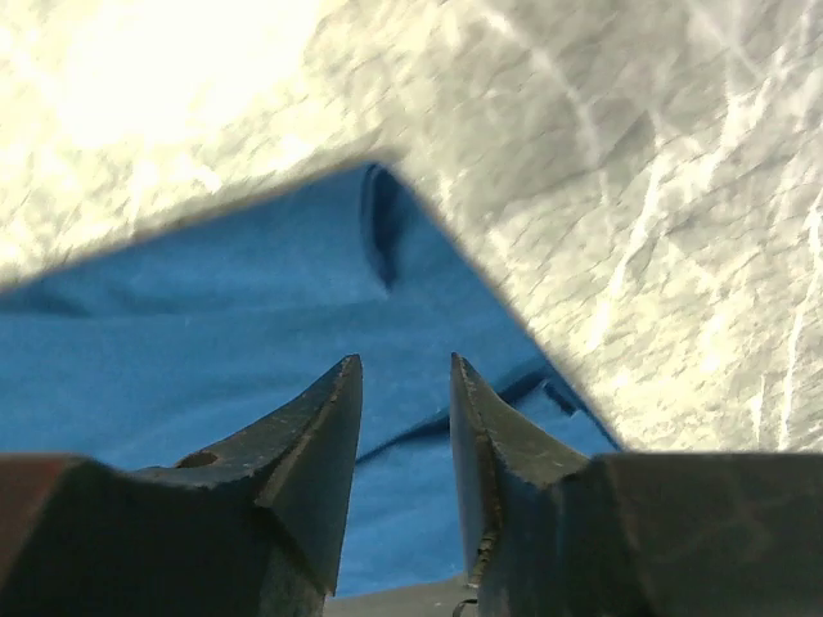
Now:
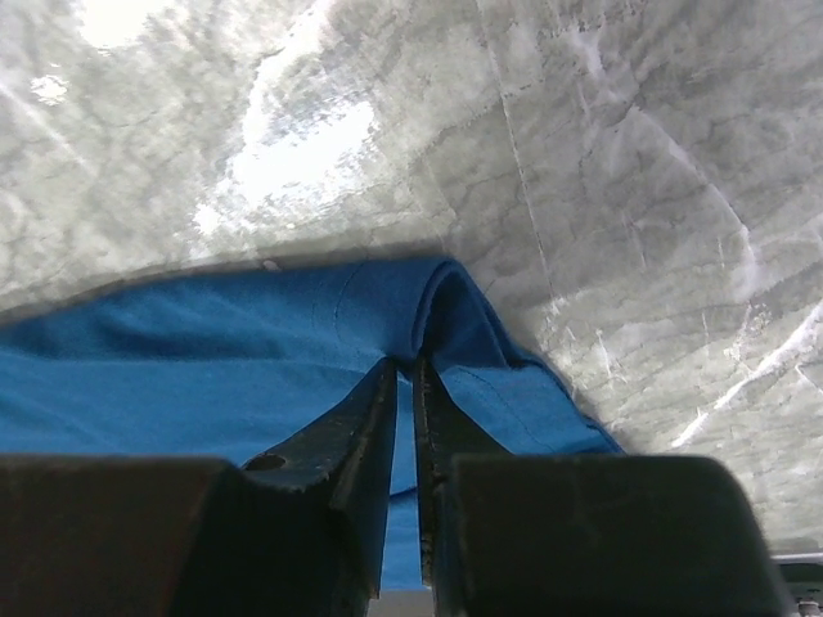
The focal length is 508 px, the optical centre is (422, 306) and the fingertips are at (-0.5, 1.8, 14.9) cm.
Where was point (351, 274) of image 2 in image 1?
[278, 210]
